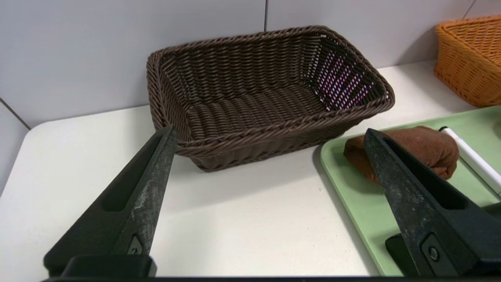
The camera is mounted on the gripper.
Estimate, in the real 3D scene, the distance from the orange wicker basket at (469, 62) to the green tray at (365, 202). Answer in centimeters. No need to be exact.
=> 32cm
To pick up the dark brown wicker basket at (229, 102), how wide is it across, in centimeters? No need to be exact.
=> 19cm
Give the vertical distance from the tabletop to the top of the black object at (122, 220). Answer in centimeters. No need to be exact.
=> 24cm
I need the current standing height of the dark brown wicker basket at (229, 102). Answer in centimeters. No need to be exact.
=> 11cm
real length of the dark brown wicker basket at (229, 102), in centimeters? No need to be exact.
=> 29cm
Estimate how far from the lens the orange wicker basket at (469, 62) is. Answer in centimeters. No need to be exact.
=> 42cm
